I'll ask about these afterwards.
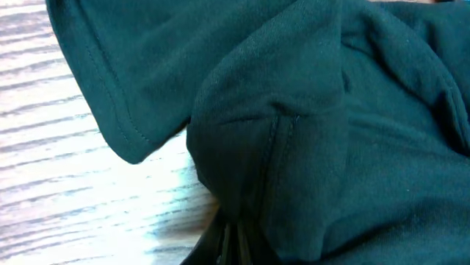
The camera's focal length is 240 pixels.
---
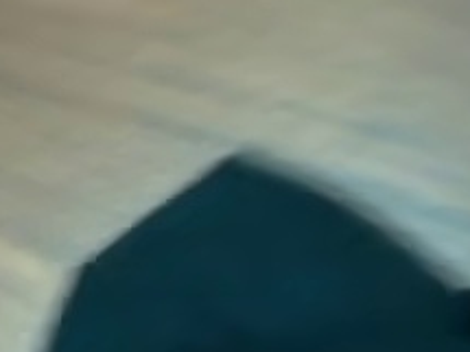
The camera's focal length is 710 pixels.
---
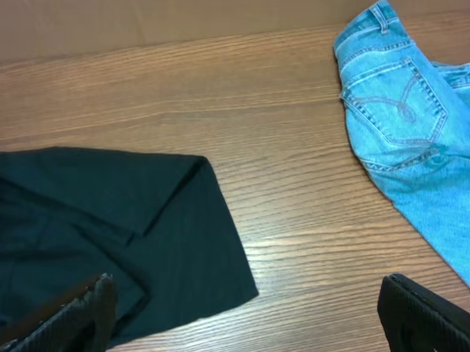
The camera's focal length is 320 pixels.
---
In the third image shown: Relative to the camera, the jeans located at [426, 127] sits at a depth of 18.1in.
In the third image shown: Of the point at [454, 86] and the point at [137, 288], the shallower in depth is the point at [137, 288].
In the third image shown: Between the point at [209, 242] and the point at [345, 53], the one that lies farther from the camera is the point at [345, 53].
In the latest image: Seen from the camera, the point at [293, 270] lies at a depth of 15.9in.
